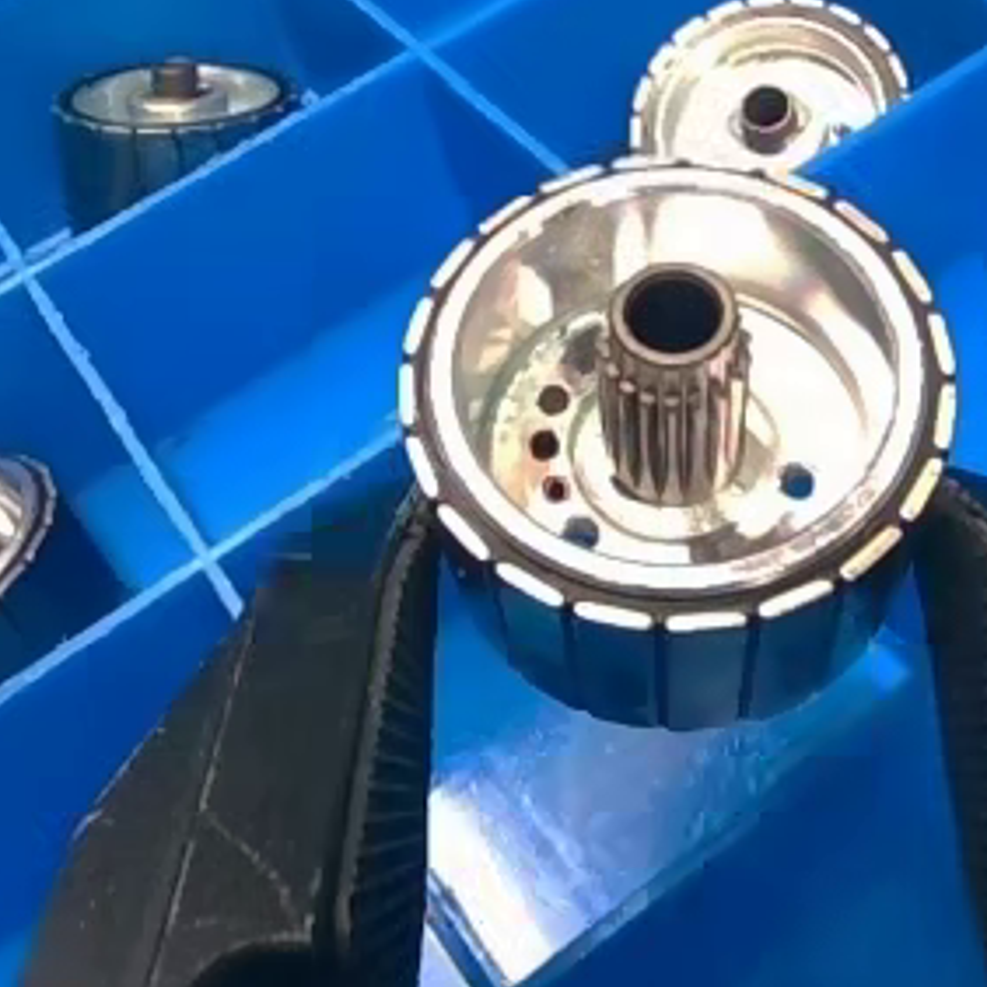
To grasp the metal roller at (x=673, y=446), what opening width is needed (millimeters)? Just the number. 35
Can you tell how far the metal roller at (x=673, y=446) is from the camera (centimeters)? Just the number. 9.0
